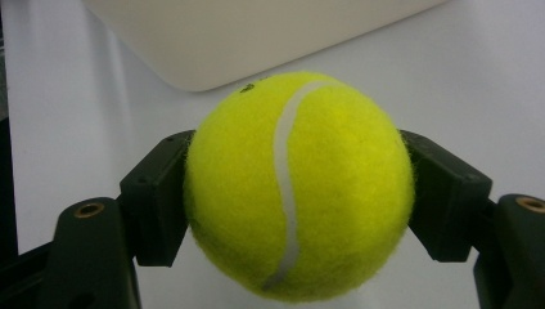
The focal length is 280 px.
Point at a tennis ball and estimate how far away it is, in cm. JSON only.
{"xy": [300, 189], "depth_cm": 6.5}
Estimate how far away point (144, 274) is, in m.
0.18
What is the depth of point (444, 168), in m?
0.08
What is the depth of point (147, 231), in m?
0.07
